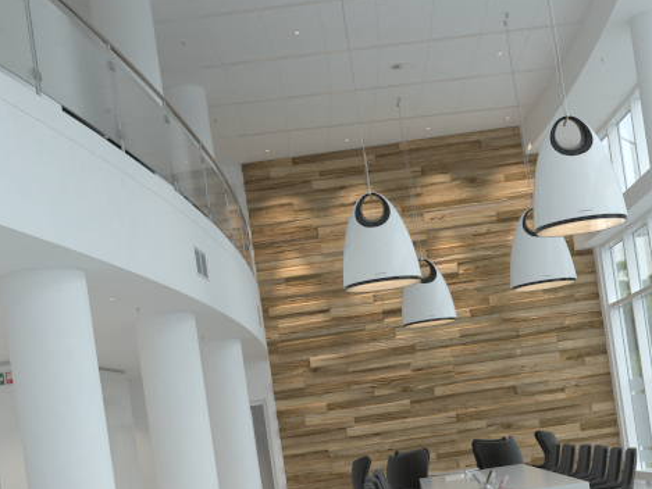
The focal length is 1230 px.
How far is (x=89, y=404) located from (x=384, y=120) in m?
12.2

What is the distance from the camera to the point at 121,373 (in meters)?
20.7

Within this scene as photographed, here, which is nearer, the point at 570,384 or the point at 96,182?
the point at 96,182

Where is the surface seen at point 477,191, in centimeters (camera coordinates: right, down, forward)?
(277, -98, 2272)

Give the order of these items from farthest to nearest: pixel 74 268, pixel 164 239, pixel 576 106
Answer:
pixel 576 106
pixel 164 239
pixel 74 268

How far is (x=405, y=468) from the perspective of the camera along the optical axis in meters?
17.9

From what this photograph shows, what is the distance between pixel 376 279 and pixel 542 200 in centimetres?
274

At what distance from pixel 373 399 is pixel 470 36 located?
25.0 ft

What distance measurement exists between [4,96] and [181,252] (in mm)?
4191

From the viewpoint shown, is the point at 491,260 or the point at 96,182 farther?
the point at 491,260

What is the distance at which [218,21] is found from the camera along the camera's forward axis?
15772 millimetres

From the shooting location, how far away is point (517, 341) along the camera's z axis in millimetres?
22226

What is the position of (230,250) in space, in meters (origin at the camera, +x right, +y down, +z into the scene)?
(-1.21, 0.10, 16.11)

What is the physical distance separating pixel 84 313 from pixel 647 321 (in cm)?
1237

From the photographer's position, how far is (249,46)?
55.2 feet

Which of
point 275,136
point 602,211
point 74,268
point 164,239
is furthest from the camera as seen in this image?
point 275,136

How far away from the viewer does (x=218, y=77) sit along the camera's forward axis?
707 inches

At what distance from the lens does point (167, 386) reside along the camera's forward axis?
13.7 m

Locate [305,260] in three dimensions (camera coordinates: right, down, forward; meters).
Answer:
(-0.37, 0.30, 22.87)

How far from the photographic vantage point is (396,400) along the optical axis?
22.3 meters

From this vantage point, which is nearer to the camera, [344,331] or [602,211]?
[602,211]

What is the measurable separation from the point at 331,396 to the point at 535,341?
3.86 meters

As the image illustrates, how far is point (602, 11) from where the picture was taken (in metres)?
15.9
